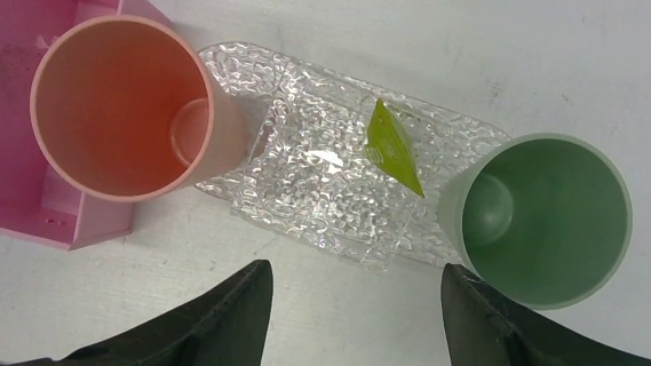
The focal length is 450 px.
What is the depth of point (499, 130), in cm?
34.3
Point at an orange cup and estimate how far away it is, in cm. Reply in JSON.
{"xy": [120, 104], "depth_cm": 26.5}
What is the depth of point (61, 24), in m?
0.31
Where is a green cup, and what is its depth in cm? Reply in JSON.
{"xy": [548, 220], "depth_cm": 28.9}
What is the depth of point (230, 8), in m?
0.33
